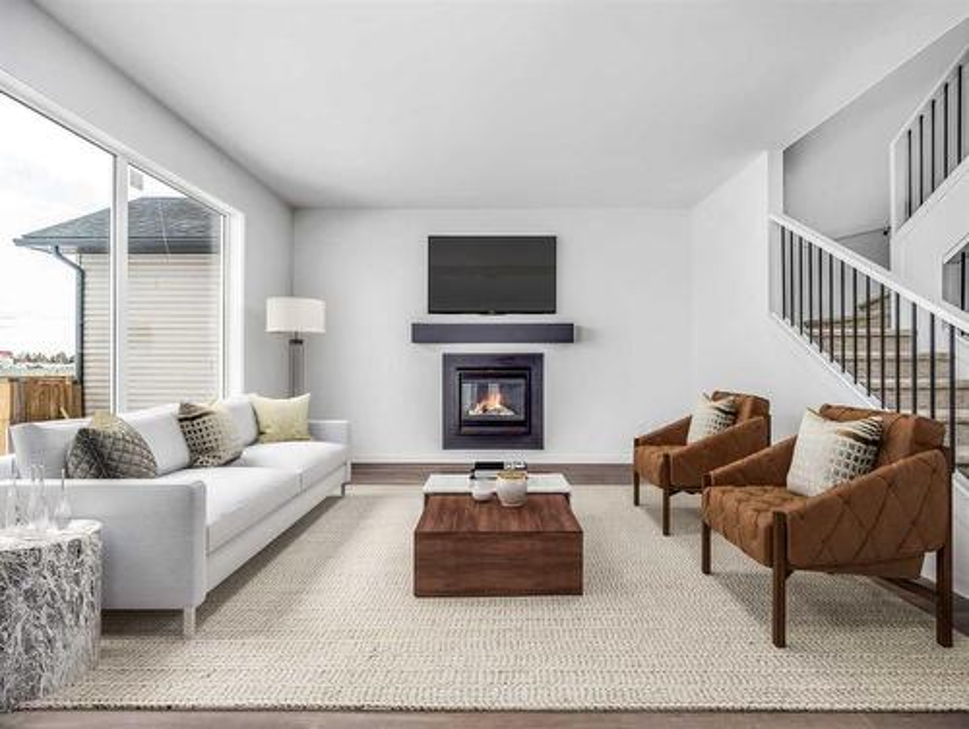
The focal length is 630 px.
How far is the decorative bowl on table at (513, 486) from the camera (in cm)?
328.7
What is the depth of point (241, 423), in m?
4.543
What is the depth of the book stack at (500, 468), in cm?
380.5
